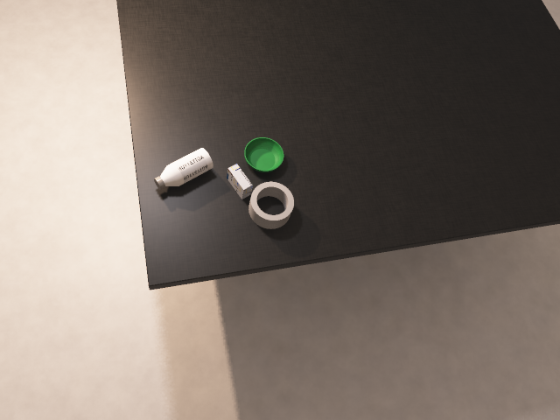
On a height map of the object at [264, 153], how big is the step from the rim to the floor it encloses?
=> 2.6 centimeters.
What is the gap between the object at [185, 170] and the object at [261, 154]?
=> 8.5 centimeters.
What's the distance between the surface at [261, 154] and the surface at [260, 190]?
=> 14.0 centimeters.
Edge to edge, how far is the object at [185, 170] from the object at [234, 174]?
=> 3.8 centimeters.
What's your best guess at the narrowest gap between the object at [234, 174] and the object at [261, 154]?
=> 3.4 centimeters.
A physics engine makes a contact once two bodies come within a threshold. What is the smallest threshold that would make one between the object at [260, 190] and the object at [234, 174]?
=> 0.9 centimeters.
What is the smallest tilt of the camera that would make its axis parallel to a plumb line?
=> 28 deg.
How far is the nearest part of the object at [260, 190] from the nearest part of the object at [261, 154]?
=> 4.2 centimeters.
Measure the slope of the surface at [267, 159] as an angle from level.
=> 0 deg.
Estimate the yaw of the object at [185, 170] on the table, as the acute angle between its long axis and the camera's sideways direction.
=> 37 deg.
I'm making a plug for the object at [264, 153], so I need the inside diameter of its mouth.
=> 9.7 centimeters.
